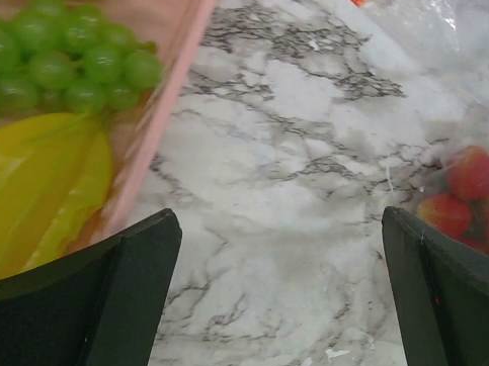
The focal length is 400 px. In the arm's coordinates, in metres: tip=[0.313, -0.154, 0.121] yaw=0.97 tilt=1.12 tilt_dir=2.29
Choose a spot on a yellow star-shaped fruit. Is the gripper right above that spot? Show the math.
Yellow star-shaped fruit: pixel (32, 186)
Spot straight below the gripper: (207, 226)
Offset right in the picture ≈ -0.086 m
Offset up in the picture ≈ 0.014 m
Picture right, in the arm's axes = (cos(yaw), sin(yaw)) = (cos(0.97), sin(0.97)) = (0.565, 0.825)
Picture up, in the arm's axes = (-sin(yaw), cos(yaw)) = (-0.825, 0.565)
Move = offset right × picture right + offset up × picture up = -0.086 × (0.565, 0.825) + 0.014 × (-0.825, 0.565) = (-0.060, -0.063) m
Goal = tip + move = (0.313, -0.154) + (-0.060, -0.063) = (0.253, -0.217) m
Distance to move = √((-0.060)² + (-0.063)²) = 0.087 m
Lined up (within 0.02 m)? 0.087 ≥ 0.02, so no
